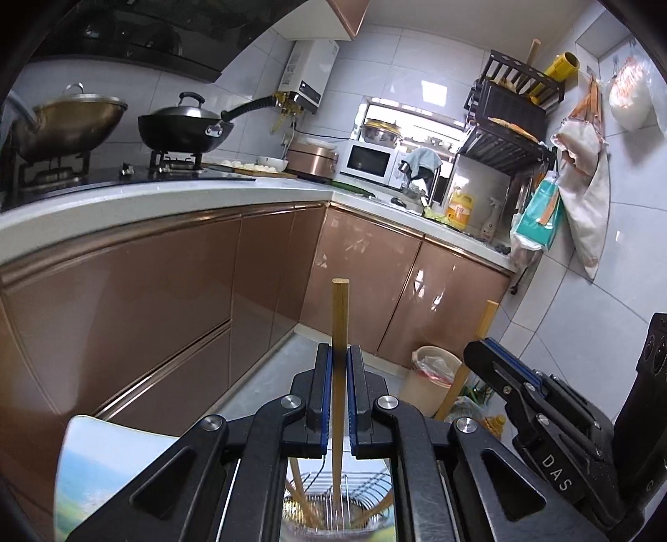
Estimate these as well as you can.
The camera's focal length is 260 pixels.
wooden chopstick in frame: Yes.
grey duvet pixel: No grey duvet in this image.
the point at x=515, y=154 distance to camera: 86.0 centimeters.
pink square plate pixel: Can't see any pink square plate.
